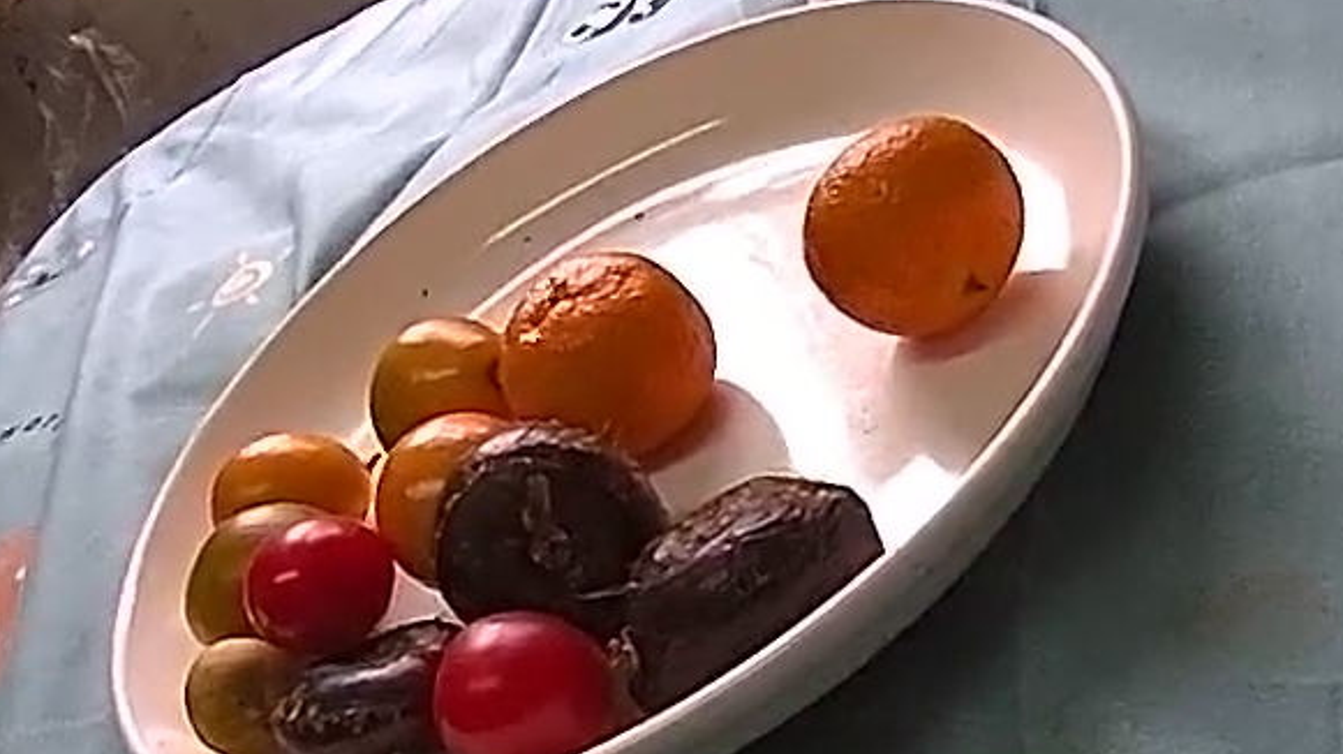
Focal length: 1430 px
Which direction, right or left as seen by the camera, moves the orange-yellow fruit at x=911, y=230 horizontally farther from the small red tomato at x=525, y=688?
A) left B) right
B

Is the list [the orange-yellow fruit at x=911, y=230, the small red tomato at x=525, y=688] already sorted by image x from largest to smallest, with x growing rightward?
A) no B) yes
B

